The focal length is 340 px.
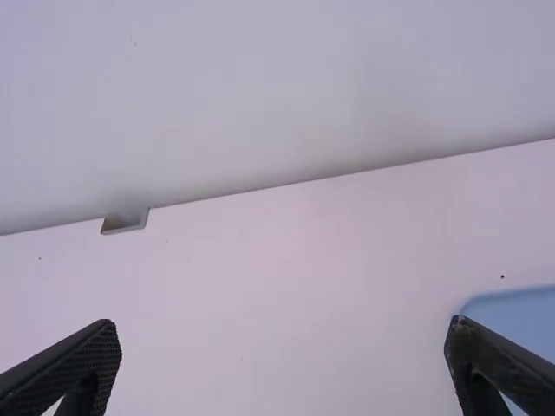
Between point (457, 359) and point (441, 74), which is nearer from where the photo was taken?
point (457, 359)

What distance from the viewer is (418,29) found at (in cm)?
31.3

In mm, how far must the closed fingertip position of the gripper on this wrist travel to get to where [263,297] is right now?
254

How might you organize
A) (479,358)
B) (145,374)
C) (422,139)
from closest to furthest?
(479,358), (145,374), (422,139)

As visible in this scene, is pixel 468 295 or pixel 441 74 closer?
pixel 468 295

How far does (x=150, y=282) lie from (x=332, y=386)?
224 mm

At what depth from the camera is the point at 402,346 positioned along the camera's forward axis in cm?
29.0

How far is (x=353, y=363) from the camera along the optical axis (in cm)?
28.9

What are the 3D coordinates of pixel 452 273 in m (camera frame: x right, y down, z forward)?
(0.165, 0.058, 0.321)

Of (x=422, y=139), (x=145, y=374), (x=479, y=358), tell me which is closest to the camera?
(x=479, y=358)

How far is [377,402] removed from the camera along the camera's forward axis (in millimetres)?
268

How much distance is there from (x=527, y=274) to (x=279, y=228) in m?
0.244

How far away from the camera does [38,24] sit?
292mm

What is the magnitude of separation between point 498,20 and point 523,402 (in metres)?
0.360

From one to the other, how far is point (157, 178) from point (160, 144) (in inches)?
2.25

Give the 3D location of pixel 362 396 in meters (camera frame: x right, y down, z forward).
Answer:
(0.067, 0.149, 0.272)

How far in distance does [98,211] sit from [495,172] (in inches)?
20.16

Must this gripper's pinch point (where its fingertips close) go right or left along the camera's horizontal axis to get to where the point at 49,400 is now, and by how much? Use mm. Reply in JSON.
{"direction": "left", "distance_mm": 47}

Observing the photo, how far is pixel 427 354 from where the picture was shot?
28.2 cm

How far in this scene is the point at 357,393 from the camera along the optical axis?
274mm

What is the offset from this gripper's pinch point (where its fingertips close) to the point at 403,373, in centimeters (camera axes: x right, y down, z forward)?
(10.2, 9.7, 18.2)

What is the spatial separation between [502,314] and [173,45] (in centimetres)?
37.4

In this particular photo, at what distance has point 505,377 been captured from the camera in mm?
70

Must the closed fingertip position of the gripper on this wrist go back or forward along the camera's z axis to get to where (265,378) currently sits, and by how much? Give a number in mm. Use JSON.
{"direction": "forward", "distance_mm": 200}

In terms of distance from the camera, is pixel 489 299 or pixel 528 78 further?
pixel 528 78

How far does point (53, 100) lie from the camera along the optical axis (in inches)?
13.67

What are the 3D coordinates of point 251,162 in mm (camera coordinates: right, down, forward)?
(-34, -62, 426)
